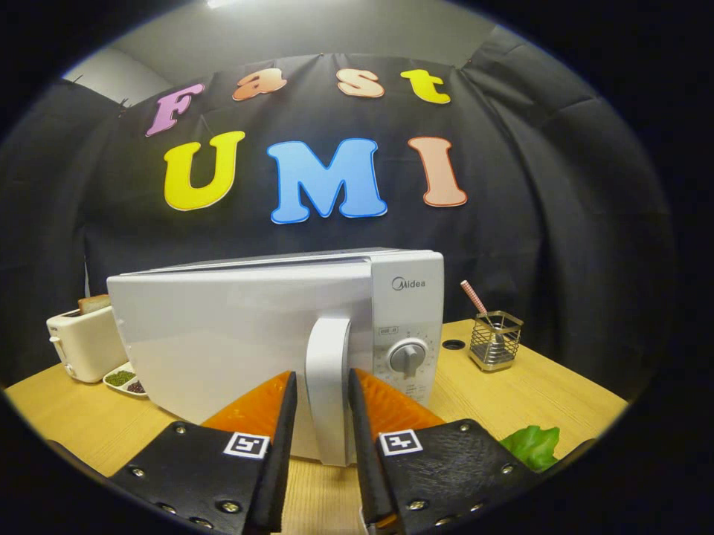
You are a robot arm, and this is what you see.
1. How far into the scene is pixel x=208, y=174, counting from the camera?
63.0 centimetres
2. What is the depth value of pixel x=400, y=186?
67.0 centimetres
3. Along the viewing direction, how far away is pixel x=155, y=261?
60.5 centimetres
4. does the camera sit more than 100 centimetres from pixel x=435, y=111
no
5. So how far away from us is pixel x=471, y=212 in this picture?
66.9 centimetres
6. Is pixel x=486, y=205 further back in the scene than pixel x=195, y=429?
yes
